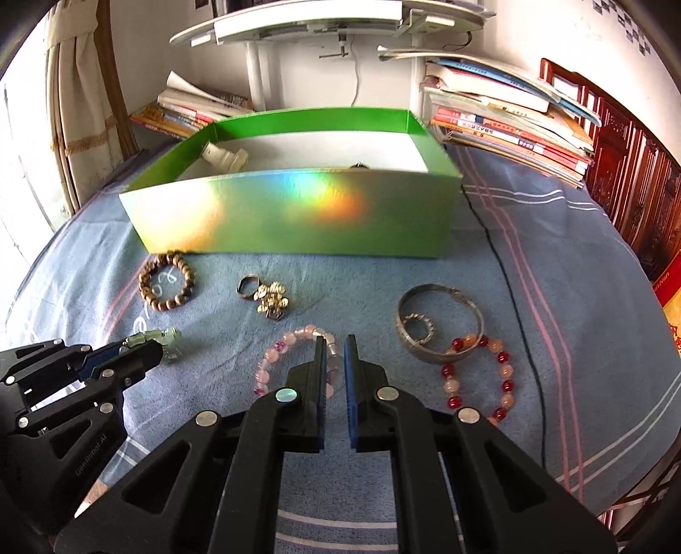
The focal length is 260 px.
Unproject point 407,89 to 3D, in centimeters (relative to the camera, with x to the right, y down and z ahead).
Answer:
(15.9, -42.2, 46.6)

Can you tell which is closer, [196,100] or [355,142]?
[355,142]

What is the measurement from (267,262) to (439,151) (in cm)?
16.4

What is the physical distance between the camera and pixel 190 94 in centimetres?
37.4

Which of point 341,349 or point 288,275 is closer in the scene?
point 341,349

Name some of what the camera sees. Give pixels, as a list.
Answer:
- silver bangle (440, 326)
- pink bead bracelet (293, 336)
- small ring (419, 326)

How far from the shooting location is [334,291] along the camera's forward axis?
182mm

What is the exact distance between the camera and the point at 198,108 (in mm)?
397

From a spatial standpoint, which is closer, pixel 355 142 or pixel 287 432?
pixel 287 432

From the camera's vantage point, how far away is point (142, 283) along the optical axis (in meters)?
0.18

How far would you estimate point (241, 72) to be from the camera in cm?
45.9

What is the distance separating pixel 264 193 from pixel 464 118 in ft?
1.22

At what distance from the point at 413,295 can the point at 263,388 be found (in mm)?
115

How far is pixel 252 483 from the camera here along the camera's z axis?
0.137 feet

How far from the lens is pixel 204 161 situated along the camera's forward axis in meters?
0.28

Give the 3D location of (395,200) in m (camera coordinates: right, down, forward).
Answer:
(0.038, -0.049, 0.161)

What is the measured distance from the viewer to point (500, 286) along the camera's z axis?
0.18m

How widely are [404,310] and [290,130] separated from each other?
277mm
